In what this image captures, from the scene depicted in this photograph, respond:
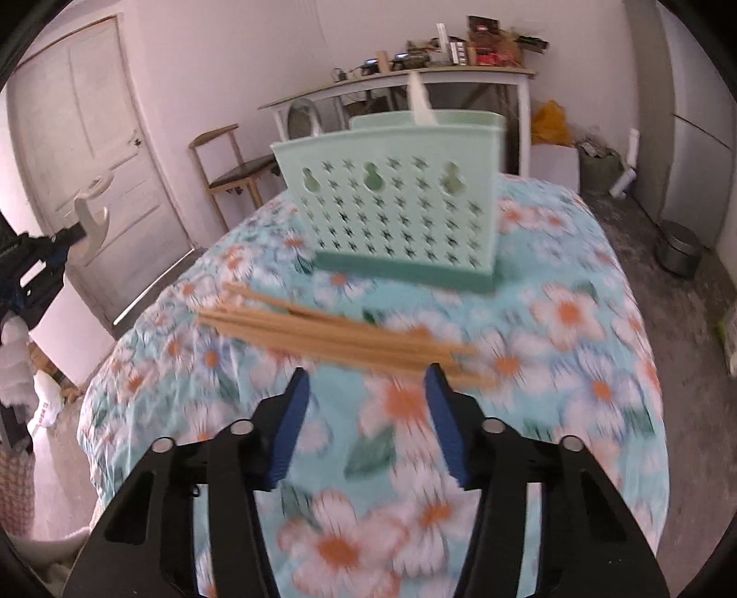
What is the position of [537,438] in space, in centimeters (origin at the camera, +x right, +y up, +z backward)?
(9.9, -7.8, -12.8)

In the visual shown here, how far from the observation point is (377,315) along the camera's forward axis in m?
0.23

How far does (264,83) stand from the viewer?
144.5cm

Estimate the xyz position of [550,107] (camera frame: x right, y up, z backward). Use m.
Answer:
(1.158, 1.227, -1.154)

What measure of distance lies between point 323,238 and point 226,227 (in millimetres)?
1537

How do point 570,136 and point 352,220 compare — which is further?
point 570,136

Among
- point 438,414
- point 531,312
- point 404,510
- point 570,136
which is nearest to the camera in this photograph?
point 438,414

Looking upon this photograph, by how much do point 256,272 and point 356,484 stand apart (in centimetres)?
22.5

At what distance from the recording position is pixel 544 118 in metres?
1.18

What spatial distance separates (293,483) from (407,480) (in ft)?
0.22

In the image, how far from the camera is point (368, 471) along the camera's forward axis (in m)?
0.14

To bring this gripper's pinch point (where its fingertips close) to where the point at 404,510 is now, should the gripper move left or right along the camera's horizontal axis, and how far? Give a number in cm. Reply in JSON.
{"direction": "right", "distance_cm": 2.0}

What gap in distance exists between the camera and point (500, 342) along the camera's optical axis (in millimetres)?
182

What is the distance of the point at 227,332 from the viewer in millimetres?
237

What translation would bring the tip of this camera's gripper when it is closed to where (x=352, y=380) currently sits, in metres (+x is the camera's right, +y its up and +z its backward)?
(-0.010, -0.015, -0.056)

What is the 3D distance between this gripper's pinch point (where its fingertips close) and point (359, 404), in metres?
0.05

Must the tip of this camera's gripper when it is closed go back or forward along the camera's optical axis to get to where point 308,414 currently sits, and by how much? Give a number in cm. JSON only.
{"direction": "forward", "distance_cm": 4.1}

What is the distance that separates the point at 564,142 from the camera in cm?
119.8

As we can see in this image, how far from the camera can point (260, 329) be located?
0.23m

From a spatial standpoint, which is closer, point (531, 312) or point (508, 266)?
point (531, 312)

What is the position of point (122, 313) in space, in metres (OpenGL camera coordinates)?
(-1.528, -0.057, -1.300)

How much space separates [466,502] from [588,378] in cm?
11.1

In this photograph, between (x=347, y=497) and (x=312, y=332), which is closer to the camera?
(x=347, y=497)

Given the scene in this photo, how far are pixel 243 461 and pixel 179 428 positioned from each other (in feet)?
0.54

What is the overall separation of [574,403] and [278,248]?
0.32 m

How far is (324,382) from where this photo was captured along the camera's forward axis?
0.19 meters

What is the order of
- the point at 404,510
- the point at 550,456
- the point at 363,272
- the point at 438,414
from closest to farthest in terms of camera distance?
the point at 550,456
the point at 438,414
the point at 404,510
the point at 363,272
